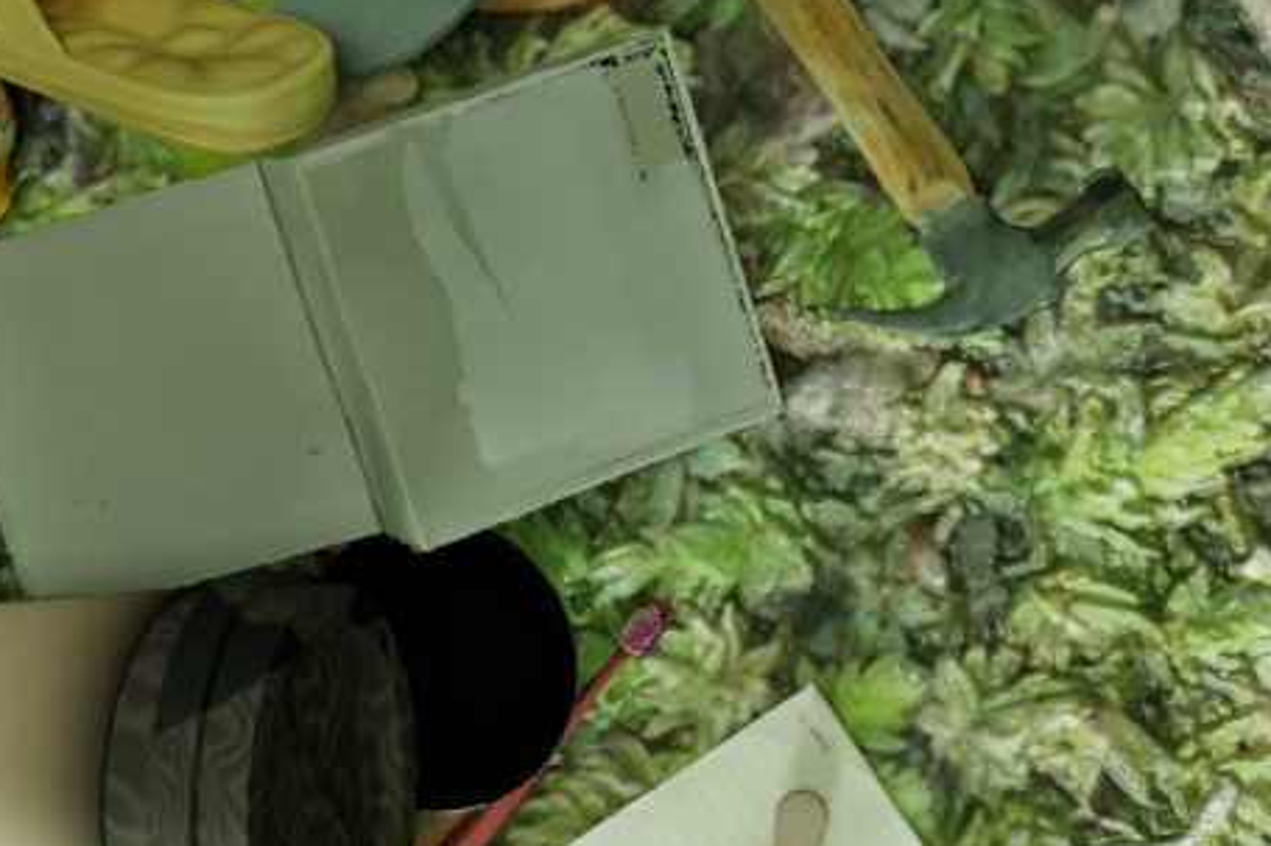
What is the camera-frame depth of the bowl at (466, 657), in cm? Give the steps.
Edges: (374, 538), (486, 805)
Actual size across the line of sight ~ 12.4 cm
Size in pixels = sqrt((486 - 374)**2 + (805 - 538)**2) = 290 px
Focal length ~ 2560 px
Depth = focal length * actual size / size in pixels = 2560 * 12.4 / 290 = 109.5 cm
